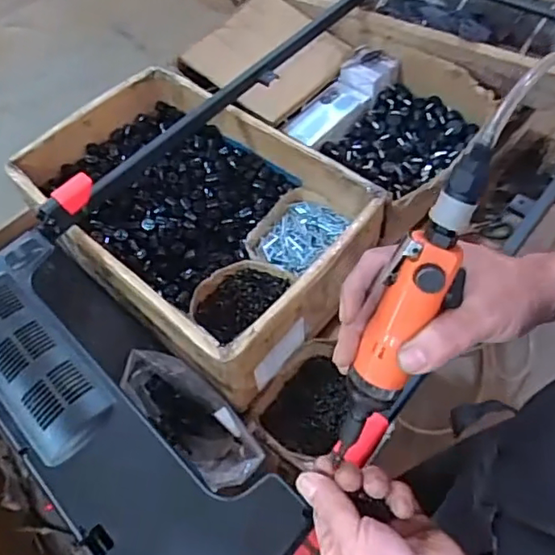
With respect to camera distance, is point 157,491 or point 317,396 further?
point 317,396

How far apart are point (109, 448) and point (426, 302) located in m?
0.359

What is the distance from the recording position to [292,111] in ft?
3.351

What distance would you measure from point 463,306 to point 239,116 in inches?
23.94

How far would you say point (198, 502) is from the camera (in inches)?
21.74

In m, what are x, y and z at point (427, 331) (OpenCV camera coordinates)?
(0.099, 0.033, 0.393)

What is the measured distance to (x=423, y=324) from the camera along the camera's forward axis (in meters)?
0.398

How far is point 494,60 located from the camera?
0.969 meters

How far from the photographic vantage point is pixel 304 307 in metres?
0.755

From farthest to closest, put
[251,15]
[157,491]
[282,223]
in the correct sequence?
[251,15], [282,223], [157,491]

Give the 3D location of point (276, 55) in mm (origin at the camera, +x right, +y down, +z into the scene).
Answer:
(-1, -376, 889)

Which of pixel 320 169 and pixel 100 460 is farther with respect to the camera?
pixel 320 169

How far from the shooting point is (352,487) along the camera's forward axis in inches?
18.69

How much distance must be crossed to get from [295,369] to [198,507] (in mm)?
302

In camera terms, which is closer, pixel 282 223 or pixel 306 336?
pixel 306 336

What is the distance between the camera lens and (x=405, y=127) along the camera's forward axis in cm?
101.4

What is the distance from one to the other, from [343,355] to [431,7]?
0.848 meters

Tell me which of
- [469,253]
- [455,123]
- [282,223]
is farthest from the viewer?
[455,123]

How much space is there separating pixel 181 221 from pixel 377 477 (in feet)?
1.884

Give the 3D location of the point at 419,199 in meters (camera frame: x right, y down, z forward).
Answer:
(0.212, -0.123, 0.854)

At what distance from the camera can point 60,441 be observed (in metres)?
0.569

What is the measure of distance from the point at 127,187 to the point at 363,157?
1.401 ft

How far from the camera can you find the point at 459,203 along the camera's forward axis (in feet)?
1.196
